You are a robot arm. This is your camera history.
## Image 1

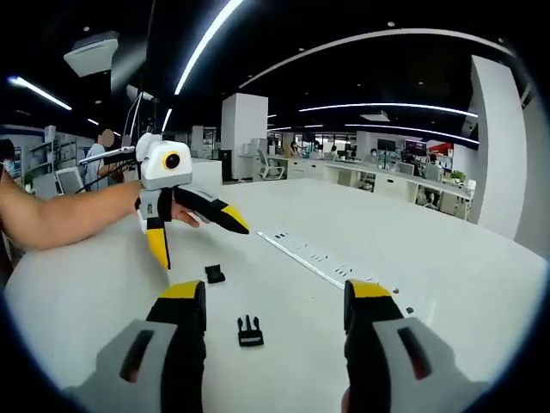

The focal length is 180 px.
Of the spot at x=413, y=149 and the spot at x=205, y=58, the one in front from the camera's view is the spot at x=205, y=58.
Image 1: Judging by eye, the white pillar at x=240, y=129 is 447cm from the camera.
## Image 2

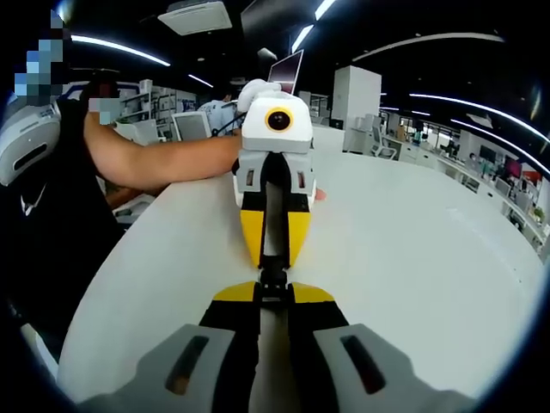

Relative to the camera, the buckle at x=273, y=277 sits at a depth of 13cm.
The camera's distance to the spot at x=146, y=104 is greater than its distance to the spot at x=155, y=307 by 356cm.
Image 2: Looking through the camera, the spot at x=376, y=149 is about 289cm away.
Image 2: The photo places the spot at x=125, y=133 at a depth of 69cm.
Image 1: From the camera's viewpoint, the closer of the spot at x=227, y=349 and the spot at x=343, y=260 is the spot at x=227, y=349.
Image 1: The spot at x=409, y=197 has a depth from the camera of 166cm.
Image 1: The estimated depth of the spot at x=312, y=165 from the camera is 262cm.
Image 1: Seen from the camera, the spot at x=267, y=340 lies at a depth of 12cm.
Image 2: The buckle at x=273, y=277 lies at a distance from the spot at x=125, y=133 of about 109cm.
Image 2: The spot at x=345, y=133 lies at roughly 419cm from the camera.
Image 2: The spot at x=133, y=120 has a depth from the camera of 379cm.
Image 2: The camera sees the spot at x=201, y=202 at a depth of 25cm.
